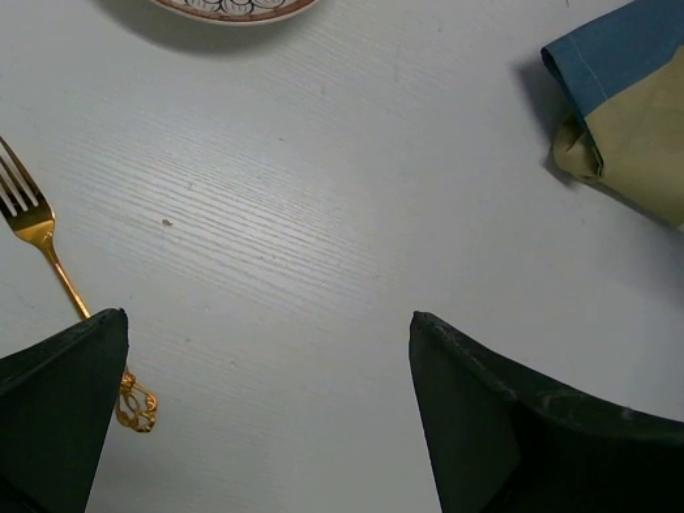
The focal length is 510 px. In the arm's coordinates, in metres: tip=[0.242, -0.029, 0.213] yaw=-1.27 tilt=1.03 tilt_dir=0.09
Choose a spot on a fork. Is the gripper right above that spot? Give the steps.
Fork: at (22, 204)
Going straight down, the gripper lands at: (179, 322)
Gap right in the picture ~ -0.099 m
Gap up in the picture ~ 0.073 m
Picture right, in the arm's axes = (cos(yaw), sin(yaw)) = (cos(-1.27), sin(-1.27)) = (0.296, -0.955)
Picture up, in the arm's axes = (-sin(yaw), cos(yaw)) = (0.955, 0.296)
Move = gap right * picture right + gap up * picture up = -0.099 * (0.296, -0.955) + 0.073 * (0.955, 0.296) = (0.040, 0.116) m
Goal = tip + move = (0.242, -0.029) + (0.040, 0.116) = (0.282, 0.087) m
Distance to move = sqrt(0.040**2 + 0.116**2) = 0.123 m
Lined up (within 0.02 m)? 0.123 >= 0.02, so no
